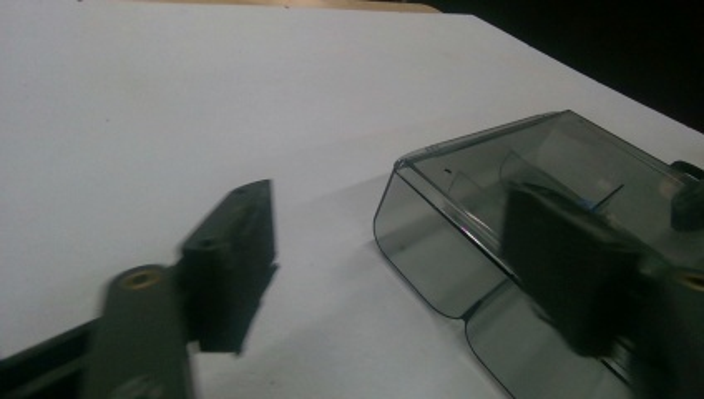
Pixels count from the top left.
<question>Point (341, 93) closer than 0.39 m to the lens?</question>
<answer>Yes</answer>
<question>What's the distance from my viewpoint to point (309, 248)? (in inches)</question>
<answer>Estimated at 6.7 in.</answer>
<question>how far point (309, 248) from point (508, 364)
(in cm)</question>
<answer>9.7 cm</answer>
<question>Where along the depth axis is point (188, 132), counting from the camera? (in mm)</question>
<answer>Approximately 208 mm.</answer>
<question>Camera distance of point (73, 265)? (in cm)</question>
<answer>Approximately 13.3 cm.</answer>
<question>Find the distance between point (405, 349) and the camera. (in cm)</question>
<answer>Around 14.5 cm.</answer>
